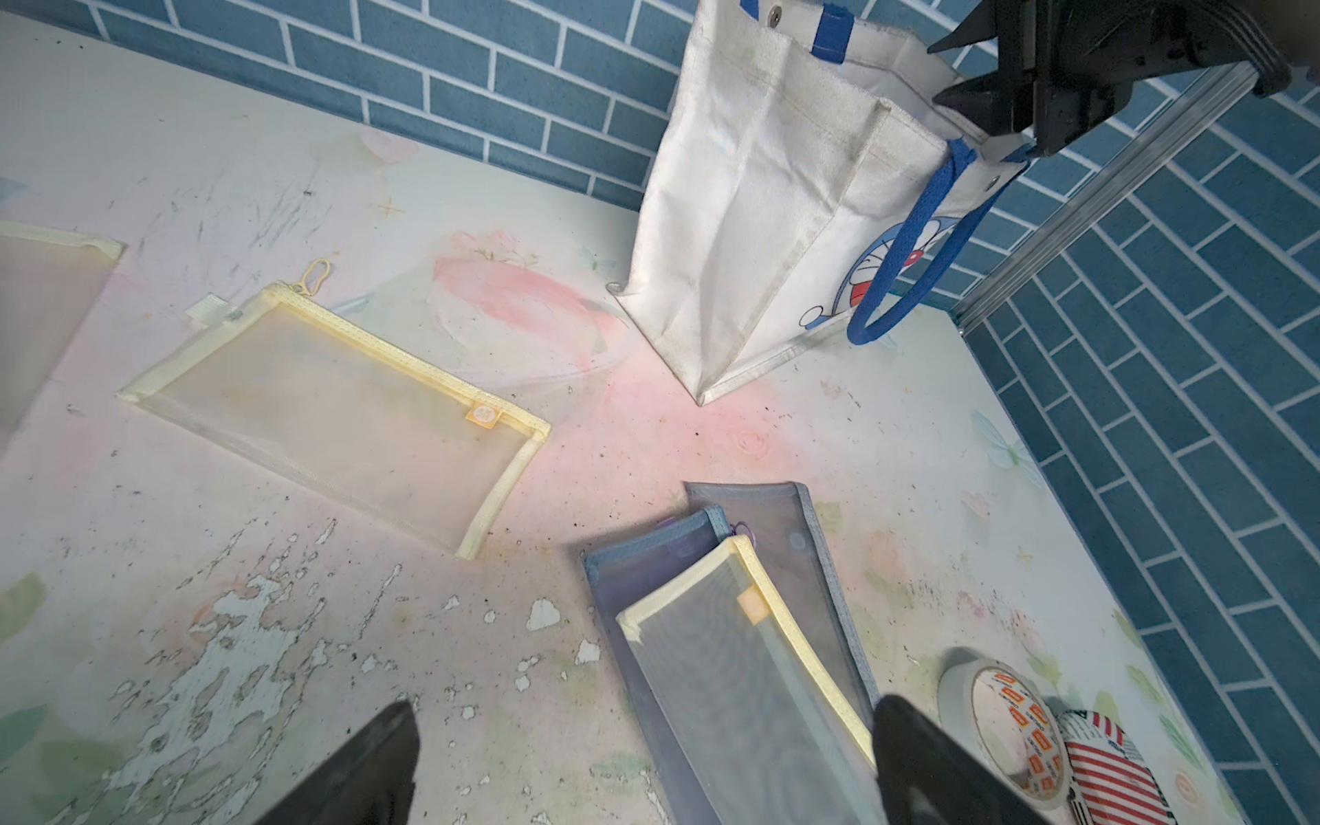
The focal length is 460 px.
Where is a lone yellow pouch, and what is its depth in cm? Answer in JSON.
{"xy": [334, 408], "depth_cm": 30.7}
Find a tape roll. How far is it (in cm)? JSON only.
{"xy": [957, 688], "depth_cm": 35.2}
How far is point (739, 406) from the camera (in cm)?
45.0
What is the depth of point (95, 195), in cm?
32.3
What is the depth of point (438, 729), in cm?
24.2
